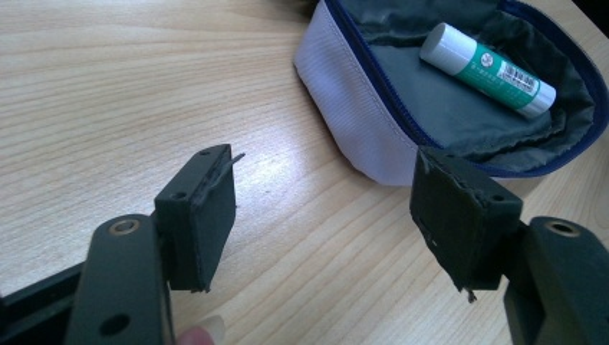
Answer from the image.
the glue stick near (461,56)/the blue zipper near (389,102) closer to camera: The blue zipper.
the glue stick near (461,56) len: 10 centimeters.
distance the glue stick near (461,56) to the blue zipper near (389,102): 11 centimeters.
